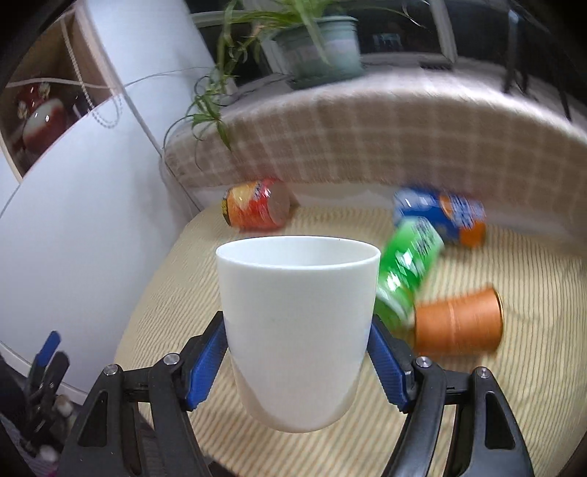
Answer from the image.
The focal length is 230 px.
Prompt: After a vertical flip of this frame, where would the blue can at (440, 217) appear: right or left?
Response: right

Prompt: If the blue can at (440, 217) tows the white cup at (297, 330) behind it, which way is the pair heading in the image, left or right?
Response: right

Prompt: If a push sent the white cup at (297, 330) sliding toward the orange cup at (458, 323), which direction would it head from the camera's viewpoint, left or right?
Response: right

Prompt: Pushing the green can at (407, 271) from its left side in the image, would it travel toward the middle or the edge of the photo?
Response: the edge

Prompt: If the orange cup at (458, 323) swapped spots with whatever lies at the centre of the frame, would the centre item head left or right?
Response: right

